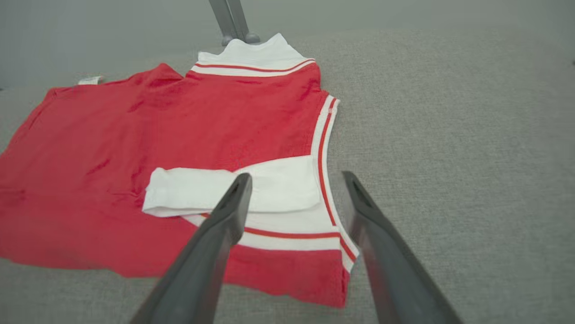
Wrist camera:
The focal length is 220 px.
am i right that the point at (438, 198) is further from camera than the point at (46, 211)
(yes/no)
No.

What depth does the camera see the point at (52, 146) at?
From the viewpoint of this photo, the point at (52, 146) is 264 millimetres away.

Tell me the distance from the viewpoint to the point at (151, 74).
From the viewpoint of this photo, the point at (151, 74) is 272 millimetres away.

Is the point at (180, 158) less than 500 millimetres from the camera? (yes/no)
Yes.

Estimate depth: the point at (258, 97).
In camera coordinates, the point at (258, 97) has a depth of 249 millimetres.

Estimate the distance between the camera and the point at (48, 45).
The distance from the camera to the point at (48, 45) is 636 millimetres.

